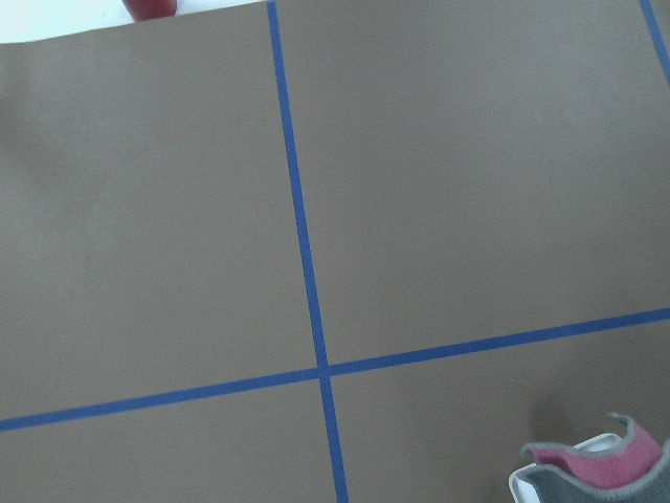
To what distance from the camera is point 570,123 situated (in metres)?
0.50

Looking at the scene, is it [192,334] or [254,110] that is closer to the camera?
[192,334]

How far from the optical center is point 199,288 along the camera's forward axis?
471 mm

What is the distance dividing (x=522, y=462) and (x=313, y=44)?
0.47m

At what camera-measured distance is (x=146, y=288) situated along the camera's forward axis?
0.47 m

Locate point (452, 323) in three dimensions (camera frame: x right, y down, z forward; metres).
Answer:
(0.108, 0.064, 0.450)

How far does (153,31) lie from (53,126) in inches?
6.07

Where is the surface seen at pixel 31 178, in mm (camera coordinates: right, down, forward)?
(-321, -80, 513)

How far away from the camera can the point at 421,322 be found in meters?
0.45

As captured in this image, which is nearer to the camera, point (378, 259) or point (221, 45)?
point (378, 259)

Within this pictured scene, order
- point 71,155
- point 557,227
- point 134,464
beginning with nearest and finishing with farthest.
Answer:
point 134,464 → point 557,227 → point 71,155

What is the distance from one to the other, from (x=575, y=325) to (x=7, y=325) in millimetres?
537

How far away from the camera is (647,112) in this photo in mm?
501

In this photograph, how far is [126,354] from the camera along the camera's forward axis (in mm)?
457

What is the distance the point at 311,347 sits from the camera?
450mm

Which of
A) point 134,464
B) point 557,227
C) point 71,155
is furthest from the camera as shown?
point 71,155

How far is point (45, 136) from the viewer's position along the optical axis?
0.53 meters

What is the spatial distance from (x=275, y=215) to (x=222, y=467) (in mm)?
237

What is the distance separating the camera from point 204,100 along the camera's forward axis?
530 millimetres

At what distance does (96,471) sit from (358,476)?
0.23m

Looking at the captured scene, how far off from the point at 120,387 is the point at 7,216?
22.2cm

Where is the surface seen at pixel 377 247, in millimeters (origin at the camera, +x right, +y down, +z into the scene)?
(41, -6, 474)
